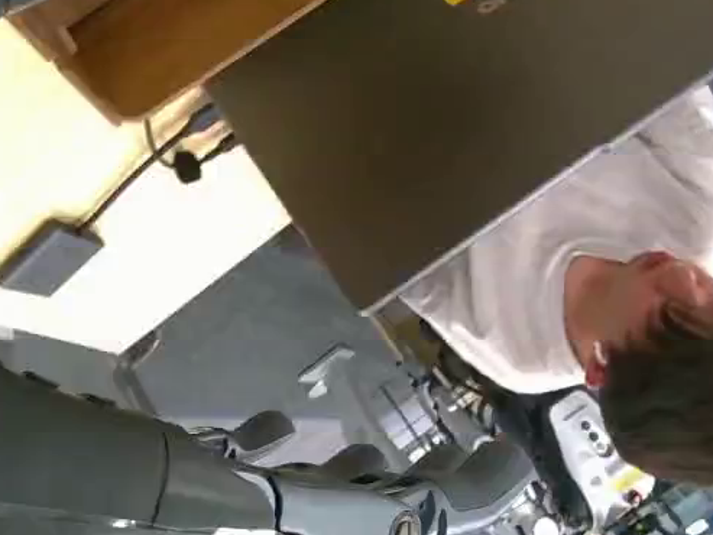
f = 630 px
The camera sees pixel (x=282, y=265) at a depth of 2.47 m.
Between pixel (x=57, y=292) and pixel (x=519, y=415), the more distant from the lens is pixel (x=519, y=415).
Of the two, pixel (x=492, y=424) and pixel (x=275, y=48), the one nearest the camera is pixel (x=275, y=48).
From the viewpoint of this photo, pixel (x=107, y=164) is 0.46 m away.
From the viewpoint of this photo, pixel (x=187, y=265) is 0.62 m away.
